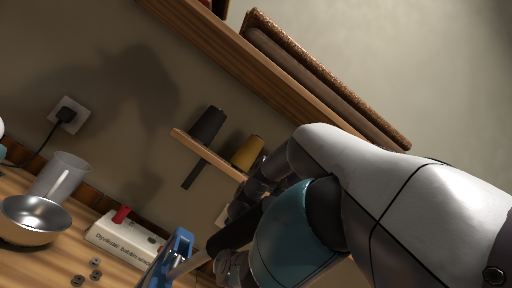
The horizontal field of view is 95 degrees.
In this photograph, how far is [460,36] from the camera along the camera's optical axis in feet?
3.215

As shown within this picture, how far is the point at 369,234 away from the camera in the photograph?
0.072 meters

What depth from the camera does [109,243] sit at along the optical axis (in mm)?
574

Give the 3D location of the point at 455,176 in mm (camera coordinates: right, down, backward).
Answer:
(58, 9, -69)

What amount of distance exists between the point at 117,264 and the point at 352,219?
657mm

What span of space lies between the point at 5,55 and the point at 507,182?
74.82 inches

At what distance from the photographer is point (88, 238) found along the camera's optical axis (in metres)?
0.565

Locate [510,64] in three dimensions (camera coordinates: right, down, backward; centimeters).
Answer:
(111.3, -34.8, -103.8)

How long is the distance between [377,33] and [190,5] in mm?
724

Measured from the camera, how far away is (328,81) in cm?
61.4

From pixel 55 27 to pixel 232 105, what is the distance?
55.3cm

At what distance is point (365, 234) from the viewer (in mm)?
73

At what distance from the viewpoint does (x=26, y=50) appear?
0.673 m

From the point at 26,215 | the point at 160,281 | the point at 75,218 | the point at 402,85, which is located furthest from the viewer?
the point at 402,85

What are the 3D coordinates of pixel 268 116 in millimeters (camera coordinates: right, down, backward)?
(43, -95, -822)

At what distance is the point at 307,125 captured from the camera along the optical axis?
150 millimetres

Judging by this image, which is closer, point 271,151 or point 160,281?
point 160,281

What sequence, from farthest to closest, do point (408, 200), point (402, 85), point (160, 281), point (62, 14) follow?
point (402, 85)
point (62, 14)
point (160, 281)
point (408, 200)

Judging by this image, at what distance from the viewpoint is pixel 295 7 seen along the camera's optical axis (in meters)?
0.832

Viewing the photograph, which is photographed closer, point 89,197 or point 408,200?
point 408,200

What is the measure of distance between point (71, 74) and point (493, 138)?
161.6 cm

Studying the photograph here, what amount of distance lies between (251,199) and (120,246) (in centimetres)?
53.0

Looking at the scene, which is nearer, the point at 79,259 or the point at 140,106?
the point at 79,259
